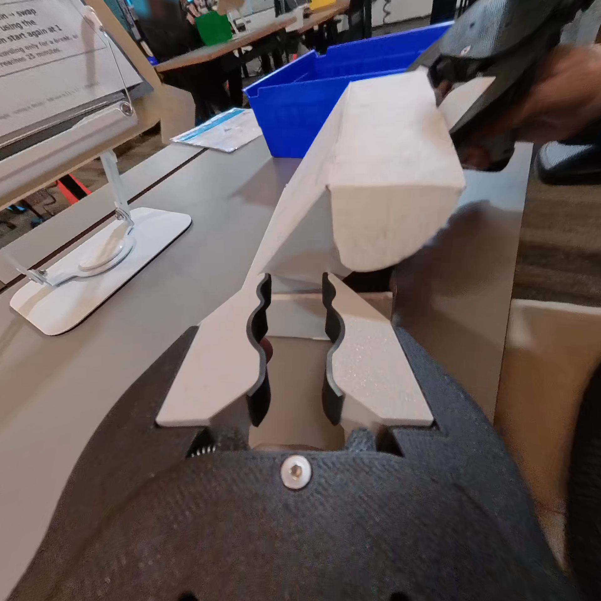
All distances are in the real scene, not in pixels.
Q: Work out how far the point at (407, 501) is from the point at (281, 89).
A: 45.1 cm
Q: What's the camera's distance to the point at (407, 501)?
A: 4.6 cm
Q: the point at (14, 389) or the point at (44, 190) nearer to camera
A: The point at (14, 389)
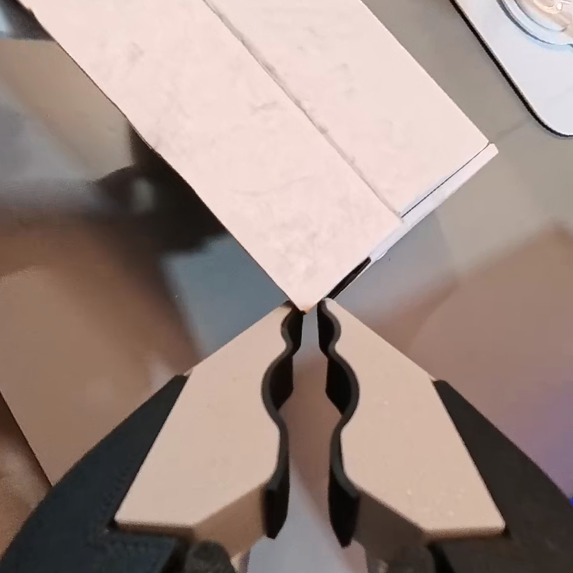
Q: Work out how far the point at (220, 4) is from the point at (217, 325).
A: 12.3 cm
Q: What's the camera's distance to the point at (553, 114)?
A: 31.8 cm
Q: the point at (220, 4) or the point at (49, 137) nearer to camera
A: The point at (220, 4)
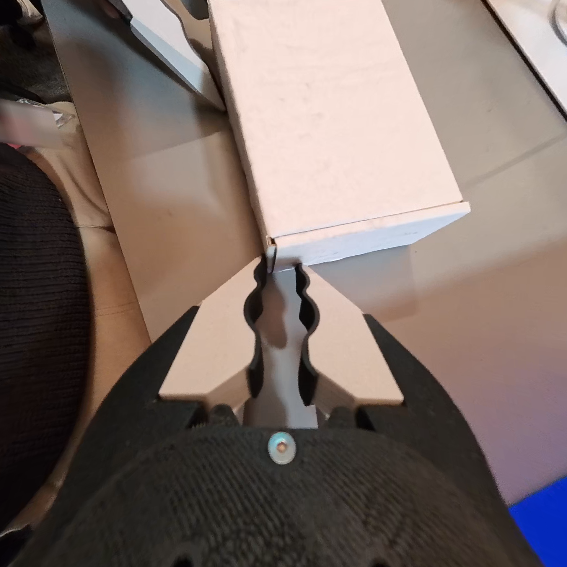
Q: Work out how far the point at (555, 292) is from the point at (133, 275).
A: 30.1 cm
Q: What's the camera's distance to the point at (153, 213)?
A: 16.5 cm
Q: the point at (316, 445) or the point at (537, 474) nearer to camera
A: The point at (316, 445)
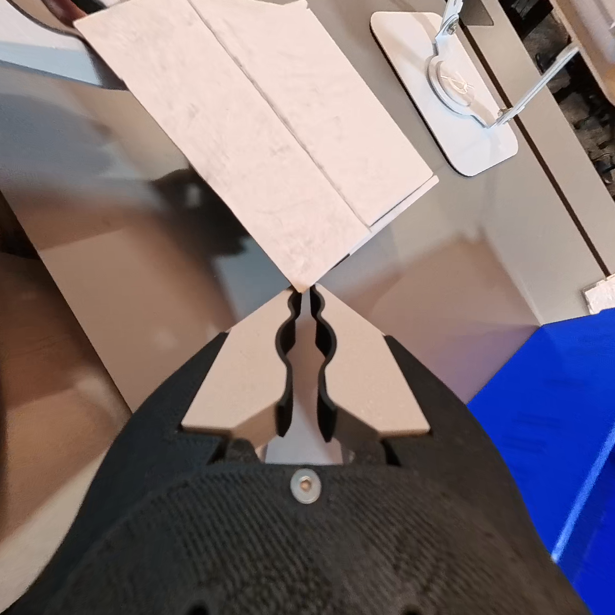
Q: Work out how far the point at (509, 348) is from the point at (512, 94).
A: 41.5 cm
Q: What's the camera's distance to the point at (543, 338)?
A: 26.9 cm
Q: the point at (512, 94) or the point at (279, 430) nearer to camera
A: The point at (279, 430)
